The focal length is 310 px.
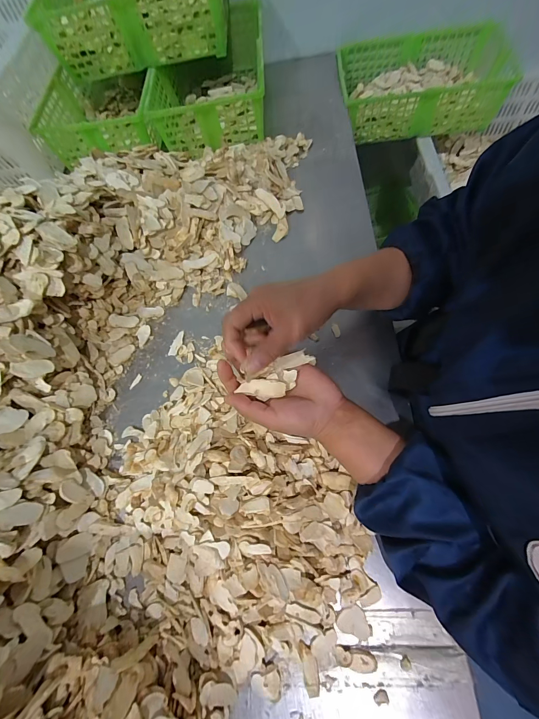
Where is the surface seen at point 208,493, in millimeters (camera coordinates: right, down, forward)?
(-68, 151, 344)

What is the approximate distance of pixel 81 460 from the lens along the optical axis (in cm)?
40.4

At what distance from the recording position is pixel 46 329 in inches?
16.30

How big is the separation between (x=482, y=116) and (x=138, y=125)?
0.729 m

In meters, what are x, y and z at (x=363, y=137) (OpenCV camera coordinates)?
(0.219, -0.517, 0.738)

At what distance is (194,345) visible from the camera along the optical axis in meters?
0.469

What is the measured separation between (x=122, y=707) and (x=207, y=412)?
0.278 meters

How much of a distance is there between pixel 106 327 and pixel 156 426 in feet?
0.600

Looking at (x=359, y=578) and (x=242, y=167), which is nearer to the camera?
(x=359, y=578)

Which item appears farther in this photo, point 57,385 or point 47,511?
point 57,385

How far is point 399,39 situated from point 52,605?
120.8 cm

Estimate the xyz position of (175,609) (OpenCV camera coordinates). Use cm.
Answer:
(-10.3, 27.4, 33.3)

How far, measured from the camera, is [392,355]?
43.0cm

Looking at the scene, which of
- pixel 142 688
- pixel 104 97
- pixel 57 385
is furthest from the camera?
pixel 104 97

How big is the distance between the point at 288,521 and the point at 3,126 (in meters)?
0.783

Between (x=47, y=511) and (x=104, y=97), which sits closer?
(x=47, y=511)

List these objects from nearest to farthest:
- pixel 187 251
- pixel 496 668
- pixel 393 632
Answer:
pixel 496 668
pixel 393 632
pixel 187 251

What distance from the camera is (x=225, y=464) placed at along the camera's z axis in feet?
1.162

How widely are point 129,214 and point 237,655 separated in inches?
23.00

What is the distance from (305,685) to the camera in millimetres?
301

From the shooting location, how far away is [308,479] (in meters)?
0.360

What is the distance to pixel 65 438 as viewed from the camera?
39.2 cm

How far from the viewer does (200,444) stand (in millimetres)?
373
